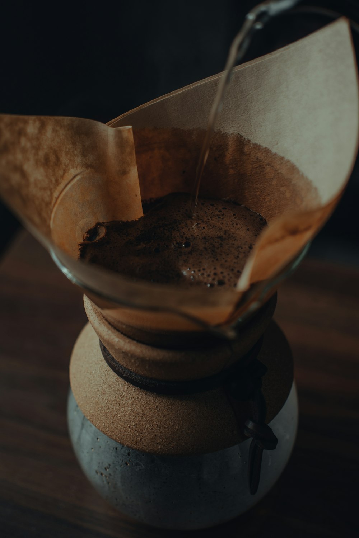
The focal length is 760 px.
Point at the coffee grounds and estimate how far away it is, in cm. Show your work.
Position in the image: (177, 243)
Edge pixels: (80, 249), (257, 235)
Size in the image = sqrt((257 - 80)^2 + (249 - 235)^2) = 178 px
Actual size ≈ 9.2 cm
Depth = focal length * actual size / size in the image = 760 * 9.2 / 178 = 39.3 cm
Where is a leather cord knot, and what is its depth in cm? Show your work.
Position in the image: (235, 390)
Edge pixels: (99, 342), (277, 439)
Size in the image = sqrt((277 - 99)^2 + (439 - 342)^2) = 203 px
Actual size ≈ 10.3 cm
Depth = focal length * actual size / size in the image = 760 * 10.3 / 203 = 38.6 cm
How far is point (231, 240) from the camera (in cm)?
39.0
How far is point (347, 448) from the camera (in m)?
0.502
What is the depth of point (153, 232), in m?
0.399
